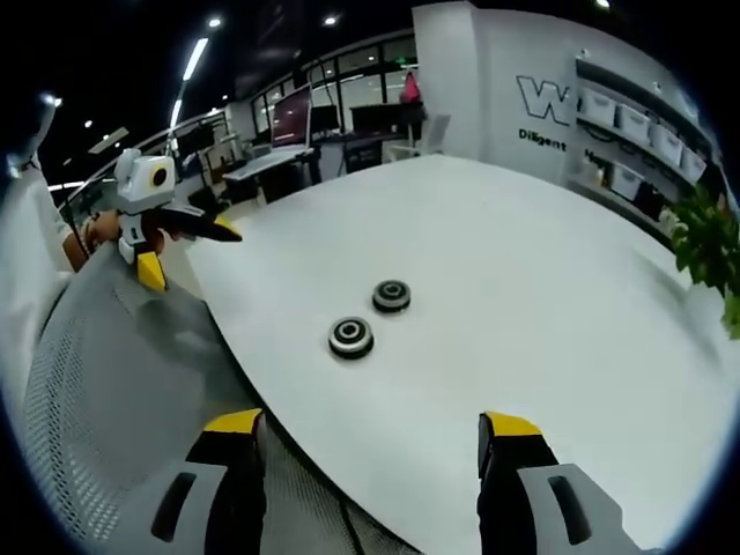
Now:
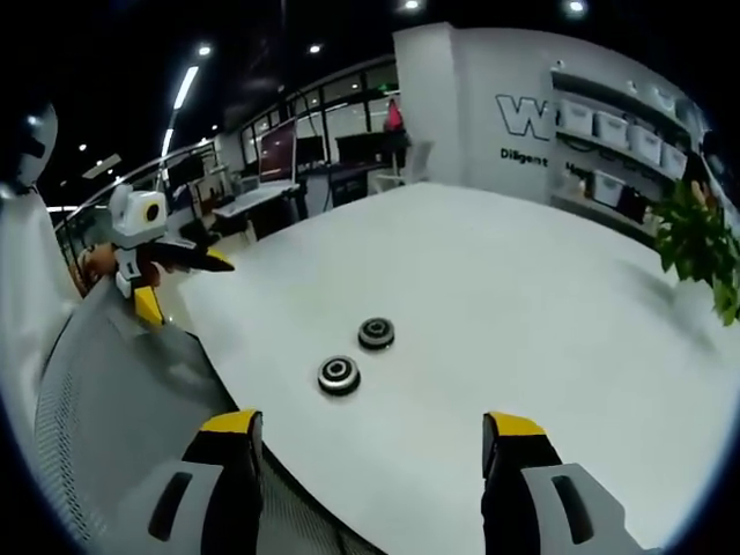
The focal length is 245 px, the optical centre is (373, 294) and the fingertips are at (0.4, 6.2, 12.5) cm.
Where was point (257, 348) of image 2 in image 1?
[265, 313]
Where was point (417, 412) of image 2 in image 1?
[432, 380]
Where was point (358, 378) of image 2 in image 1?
[371, 342]
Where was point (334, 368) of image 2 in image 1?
[347, 329]
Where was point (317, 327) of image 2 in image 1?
[329, 289]
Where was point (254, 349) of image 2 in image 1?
[262, 314]
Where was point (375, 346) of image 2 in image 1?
[390, 309]
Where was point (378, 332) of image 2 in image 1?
[394, 294]
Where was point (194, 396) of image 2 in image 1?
[200, 363]
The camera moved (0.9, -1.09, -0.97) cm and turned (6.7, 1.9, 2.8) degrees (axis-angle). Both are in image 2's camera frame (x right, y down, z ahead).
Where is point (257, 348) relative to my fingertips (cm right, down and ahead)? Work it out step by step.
Match in image 1: (265, 313)
Lens distortion: small
With the camera's turn undone = (265, 313) rotated by (-6.7, -1.9, -2.8) degrees = (255, 348)
Parallax in x = 255 - 257 = -2 px, too small to triangulate
Depth: about 29.6 cm
Right of the camera: about -15.5 cm
Down from the camera: about 7.3 cm
Offset = (right, down, depth) - fingertips = (-15.5, 7.3, 29.6) - (0.4, 6.2, 12.5) = (-15.9, 1.1, 17.1) cm
Is that point where the fingertips would close? no
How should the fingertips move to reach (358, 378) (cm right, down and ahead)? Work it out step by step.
Match in image 1: (371, 342)
Lens distortion: small
With the camera's turn undone = (371, 342) rotated by (-6.7, -1.9, -2.8) degrees = (366, 373)
Parallax in x = 366 - 358 = 8 px, too small to triangulate
Depth: about 24.2 cm
Right of the camera: about -1.5 cm
Down from the camera: about 8.7 cm
Offset = (right, down, depth) - fingertips = (-1.5, 8.7, 24.2) - (0.4, 6.2, 12.5) = (-1.9, 2.5, 11.7) cm
Is that point where the fingertips would close? no
